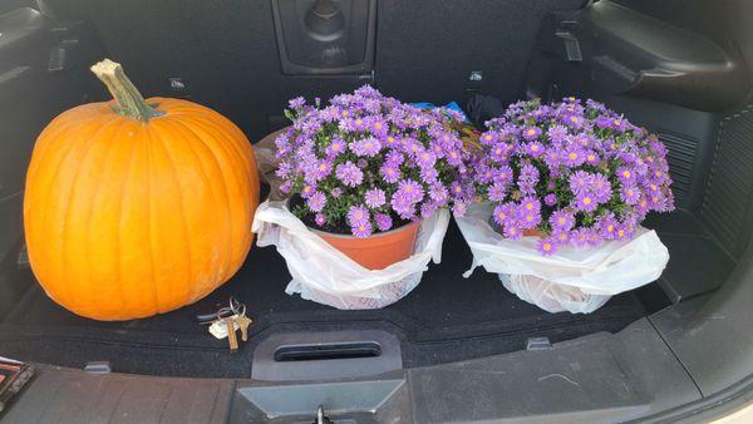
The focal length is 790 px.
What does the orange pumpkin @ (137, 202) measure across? ~33.7 centimetres
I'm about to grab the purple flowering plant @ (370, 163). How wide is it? ~27.7 centimetres
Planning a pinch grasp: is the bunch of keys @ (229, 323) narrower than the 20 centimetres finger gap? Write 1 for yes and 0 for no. 1
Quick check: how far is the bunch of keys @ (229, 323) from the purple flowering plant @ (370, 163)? ~32.0 centimetres
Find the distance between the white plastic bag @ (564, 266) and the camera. ~116.7 centimetres
